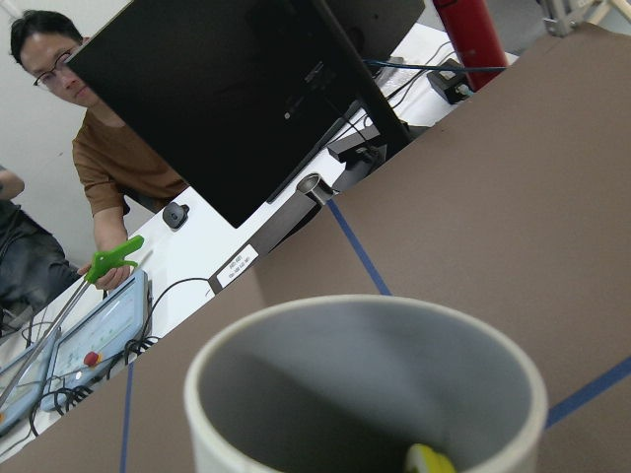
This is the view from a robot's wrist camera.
[request] how far between the person at pixel (108, 168) and the lemon at pixel (429, 459)
A: 2.741 meters B: 1.514 meters C: 4.964 meters
[reply] B
[request] which of the lemon at pixel (429, 459) and the person at pixel (108, 168) does the camera see from farther away
A: the person B: the lemon
[reply] A
[request] What distance is the black monitor at pixel (245, 89) from the camera at?
A: 0.061 meters B: 0.292 meters C: 0.640 meters D: 0.134 meters
[reply] C
[request] Does the camera see the point at (131, 244) at a greater distance than the point at (401, 20)?
A: No B: Yes
[reply] B
[request] From where this photo was taken, how far away is the point at (502, 276)?
A: 0.048 meters B: 0.426 meters C: 0.206 meters D: 0.100 meters
[reply] B
[request] Of the point at (434, 244) and the point at (218, 73), which sits deeper in the scene?
A: the point at (218, 73) B: the point at (434, 244)
[reply] A
[request] From where the camera sits, does the point at (363, 444) lie nearer than the point at (193, 285)?
A: Yes B: No
[reply] A
